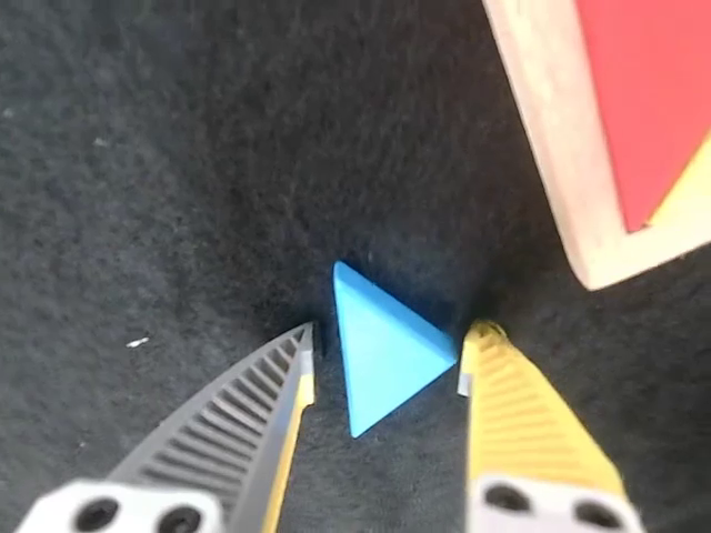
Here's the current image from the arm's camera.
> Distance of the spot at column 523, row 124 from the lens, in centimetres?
10.0 cm.
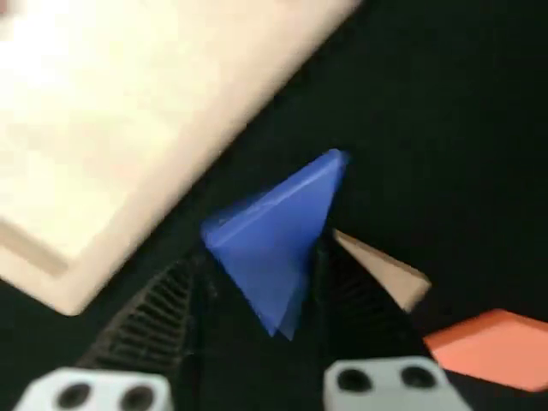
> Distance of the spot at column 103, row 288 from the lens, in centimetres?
12.6 cm.
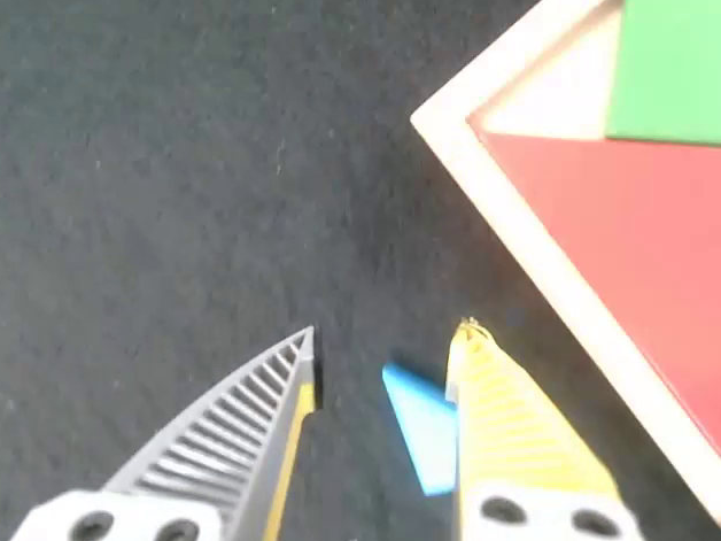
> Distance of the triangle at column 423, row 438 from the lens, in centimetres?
15.9 cm.
